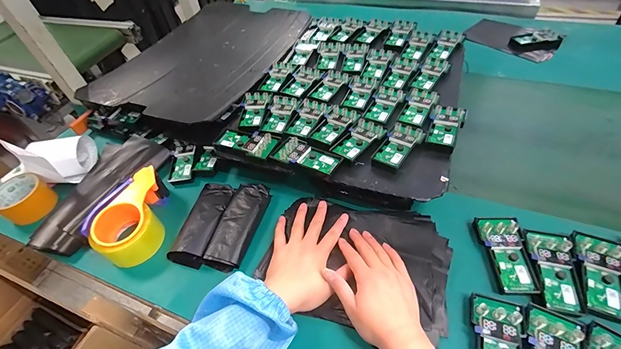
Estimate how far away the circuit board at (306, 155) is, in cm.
53.6
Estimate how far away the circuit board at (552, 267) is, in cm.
43.4
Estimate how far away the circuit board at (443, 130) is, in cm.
56.5
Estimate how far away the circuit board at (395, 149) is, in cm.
53.8
